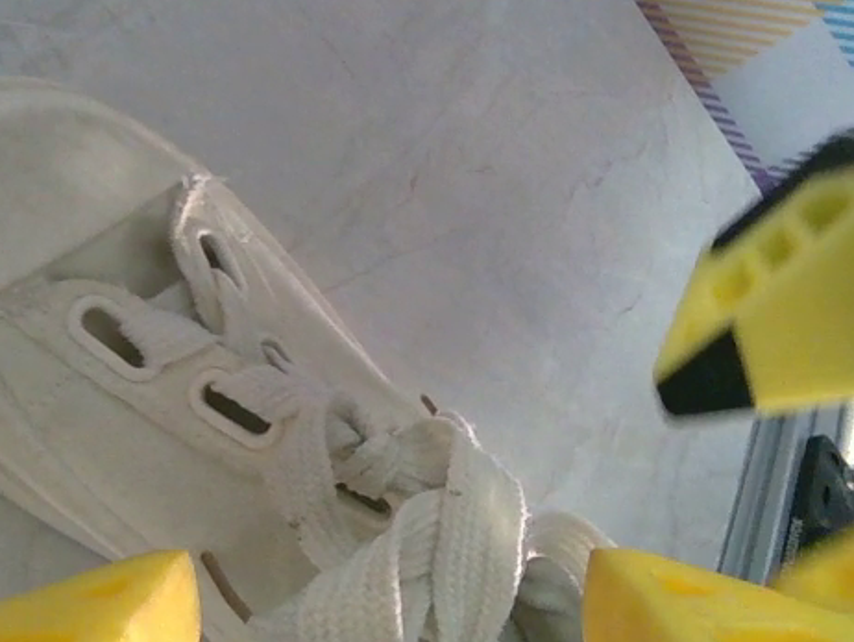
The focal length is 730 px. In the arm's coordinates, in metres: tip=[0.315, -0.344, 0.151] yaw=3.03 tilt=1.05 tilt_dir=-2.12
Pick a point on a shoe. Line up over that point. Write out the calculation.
Shoe: pixel (65, 295)
Going straight down, the gripper lands at: (89, 626)
Offset right in the picture ≈ -0.031 m
Offset up in the picture ≈ 0.066 m
Picture right, in the arm's axes = (cos(yaw), sin(yaw)) = (cos(3.03), sin(3.03)) = (-0.994, 0.111)
Picture up, in the arm's axes = (-sin(yaw), cos(yaw)) = (-0.111, -0.994)
Move = offset right * picture right + offset up * picture up = -0.031 * (-0.994, 0.111) + 0.066 * (-0.111, -0.994) = (0.023, -0.069) m
Goal = tip + move = (0.315, -0.344) + (0.023, -0.069) = (0.338, -0.413) m
Distance to move = sqrt(0.023^2 + (-0.069)^2) = 0.073 m
Lined up already (within 0.02 m)? 0.073 >= 0.02, so no
